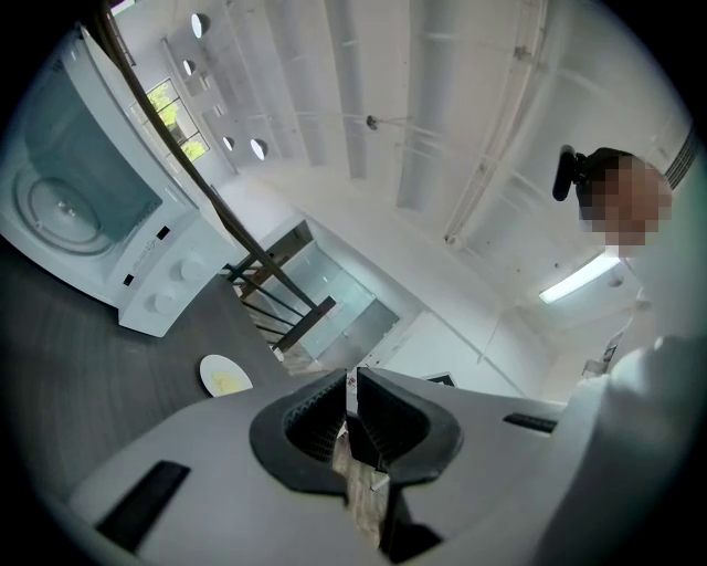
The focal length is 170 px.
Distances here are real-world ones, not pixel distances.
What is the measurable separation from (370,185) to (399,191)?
1.037 metres

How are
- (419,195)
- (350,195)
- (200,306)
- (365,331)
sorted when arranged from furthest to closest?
(365,331)
(350,195)
(419,195)
(200,306)

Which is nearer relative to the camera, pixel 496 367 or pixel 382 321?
pixel 496 367

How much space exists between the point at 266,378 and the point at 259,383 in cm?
6.1

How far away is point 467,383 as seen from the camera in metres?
2.028

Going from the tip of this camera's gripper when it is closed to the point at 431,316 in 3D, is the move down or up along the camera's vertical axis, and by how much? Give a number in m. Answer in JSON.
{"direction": "down", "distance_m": 0.409}

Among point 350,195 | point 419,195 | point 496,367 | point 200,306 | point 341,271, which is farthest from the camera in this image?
point 341,271

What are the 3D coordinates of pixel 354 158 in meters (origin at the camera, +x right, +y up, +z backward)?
(0.038, 2.931, -3.250)

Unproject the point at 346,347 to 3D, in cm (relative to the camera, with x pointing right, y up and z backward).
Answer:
(-16.1, -158.8, -429.8)

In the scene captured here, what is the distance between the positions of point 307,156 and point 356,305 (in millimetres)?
4602

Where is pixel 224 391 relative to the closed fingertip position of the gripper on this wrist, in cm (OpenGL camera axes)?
(-30.9, -19.2, -19.1)

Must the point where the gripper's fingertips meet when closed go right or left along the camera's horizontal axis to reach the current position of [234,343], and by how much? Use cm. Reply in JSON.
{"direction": "left", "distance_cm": 42.5}

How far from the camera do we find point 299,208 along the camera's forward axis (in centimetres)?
373.5

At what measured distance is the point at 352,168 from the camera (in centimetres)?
350.5

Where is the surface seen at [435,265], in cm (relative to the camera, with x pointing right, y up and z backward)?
(147.9, 39.0, -278.5)

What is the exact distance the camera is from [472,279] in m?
2.607

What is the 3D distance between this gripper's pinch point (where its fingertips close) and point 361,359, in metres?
4.390

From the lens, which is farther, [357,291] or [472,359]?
[357,291]

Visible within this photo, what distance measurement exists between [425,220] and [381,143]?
68.86 inches

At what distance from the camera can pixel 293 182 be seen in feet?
13.703

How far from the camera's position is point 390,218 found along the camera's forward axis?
328.6cm

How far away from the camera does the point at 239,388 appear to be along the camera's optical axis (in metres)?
0.351

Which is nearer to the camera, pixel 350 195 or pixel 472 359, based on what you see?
pixel 472 359

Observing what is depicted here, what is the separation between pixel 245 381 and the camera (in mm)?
391

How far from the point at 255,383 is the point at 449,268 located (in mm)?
3137

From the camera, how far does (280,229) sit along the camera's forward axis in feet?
13.146

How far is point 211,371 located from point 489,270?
363.8 cm
